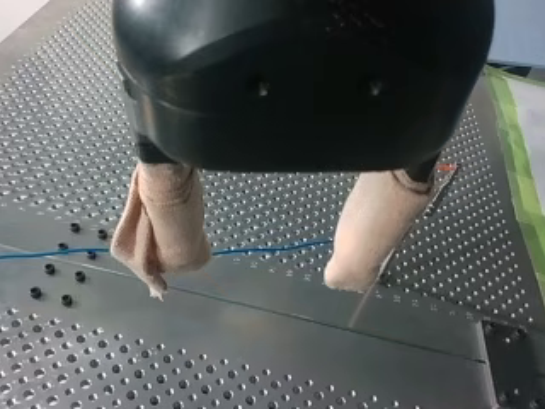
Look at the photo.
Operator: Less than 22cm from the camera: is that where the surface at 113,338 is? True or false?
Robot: false
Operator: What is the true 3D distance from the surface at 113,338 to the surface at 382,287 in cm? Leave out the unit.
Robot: 29.1
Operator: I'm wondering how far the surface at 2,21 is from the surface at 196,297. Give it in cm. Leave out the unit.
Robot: 150.1
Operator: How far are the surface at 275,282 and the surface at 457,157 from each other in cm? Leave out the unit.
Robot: 40.0
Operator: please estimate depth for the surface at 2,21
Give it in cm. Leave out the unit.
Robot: 161.2
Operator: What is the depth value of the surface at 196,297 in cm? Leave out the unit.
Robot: 51.5
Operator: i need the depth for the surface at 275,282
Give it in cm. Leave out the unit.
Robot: 54.9
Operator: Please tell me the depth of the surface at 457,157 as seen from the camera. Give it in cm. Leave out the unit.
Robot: 79.8
